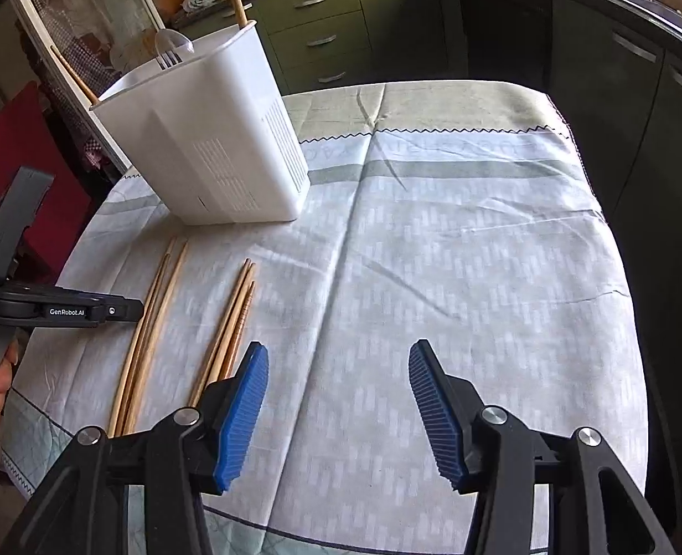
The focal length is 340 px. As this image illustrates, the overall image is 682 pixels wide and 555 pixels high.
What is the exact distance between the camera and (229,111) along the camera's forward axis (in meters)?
0.186

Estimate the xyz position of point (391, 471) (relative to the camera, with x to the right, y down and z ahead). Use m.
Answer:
(0.028, 0.105, 0.163)

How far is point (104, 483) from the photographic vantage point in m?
0.053

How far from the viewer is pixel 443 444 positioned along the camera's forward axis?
7.9cm

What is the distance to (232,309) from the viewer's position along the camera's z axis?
244 millimetres

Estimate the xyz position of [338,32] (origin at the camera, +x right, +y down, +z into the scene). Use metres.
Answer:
(-0.005, -1.174, 1.335)

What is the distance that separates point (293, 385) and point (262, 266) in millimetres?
100

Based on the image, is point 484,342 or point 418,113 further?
point 418,113

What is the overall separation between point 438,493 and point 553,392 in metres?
0.086

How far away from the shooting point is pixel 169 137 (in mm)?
211

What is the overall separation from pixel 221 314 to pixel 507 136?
0.989ft

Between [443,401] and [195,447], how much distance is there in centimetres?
6.5

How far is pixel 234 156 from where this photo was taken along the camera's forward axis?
0.220m

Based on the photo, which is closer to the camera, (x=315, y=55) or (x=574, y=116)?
(x=574, y=116)

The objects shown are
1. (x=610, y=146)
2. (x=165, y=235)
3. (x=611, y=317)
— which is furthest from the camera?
(x=610, y=146)

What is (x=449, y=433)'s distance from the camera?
7.6 cm

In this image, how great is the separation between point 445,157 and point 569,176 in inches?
4.54

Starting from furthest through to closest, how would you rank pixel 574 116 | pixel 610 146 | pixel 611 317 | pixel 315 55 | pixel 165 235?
pixel 315 55 > pixel 574 116 > pixel 610 146 > pixel 165 235 > pixel 611 317

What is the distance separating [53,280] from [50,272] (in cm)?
3.5

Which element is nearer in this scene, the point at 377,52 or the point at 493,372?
the point at 493,372

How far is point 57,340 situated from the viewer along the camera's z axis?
28.1cm

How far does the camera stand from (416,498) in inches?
5.95

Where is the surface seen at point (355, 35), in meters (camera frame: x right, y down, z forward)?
(0.078, -1.173, 1.361)
